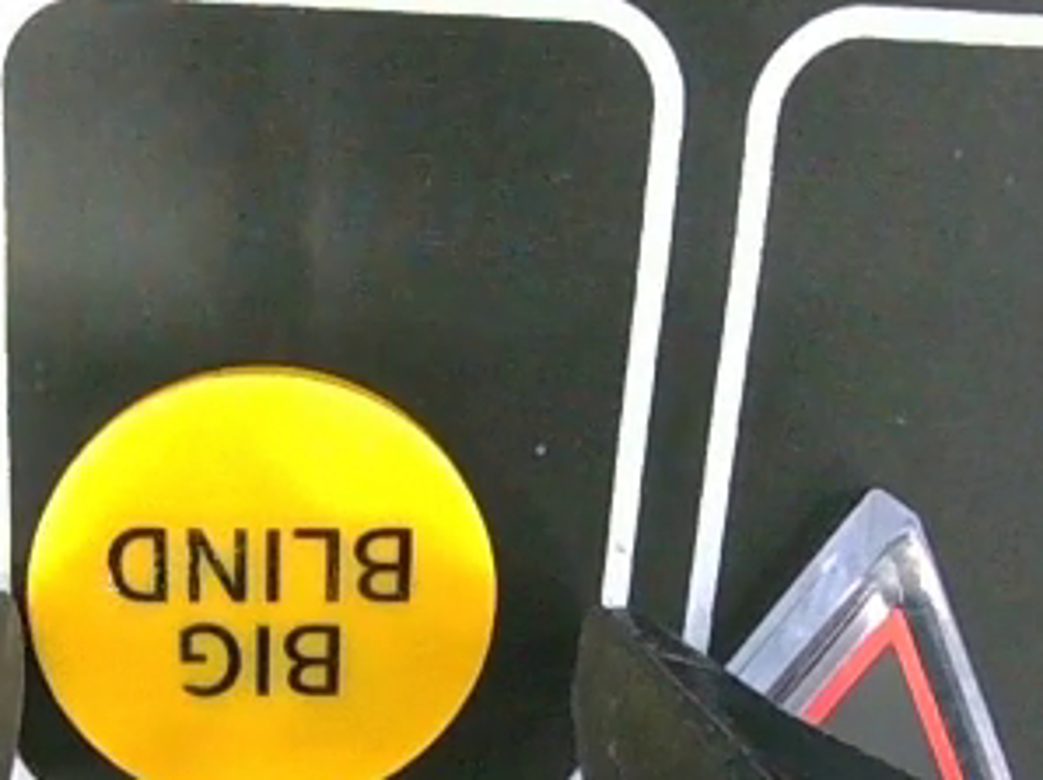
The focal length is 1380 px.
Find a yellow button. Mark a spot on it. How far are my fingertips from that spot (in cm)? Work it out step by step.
Where the fingertips would meet: at (297, 634), depth ≈ 14.9 cm
Yellow button: at (257, 561), depth ≈ 14.0 cm
Forward = object depth - fingertip depth = 14.0 - 14.9 = -0.9 cm
Right of the fingertips ≈ -0.4 cm
Down from the fingertips ≈ -0.9 cm
Total distance = sqrt(forward^2 + right^2 + down^2) = sqrt((-0.9)^2 + (-0.4)^2 + (-0.9)^2) = 1.3 cm
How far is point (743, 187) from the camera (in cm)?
14.2
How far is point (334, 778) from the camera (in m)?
0.146
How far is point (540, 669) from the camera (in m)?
0.157
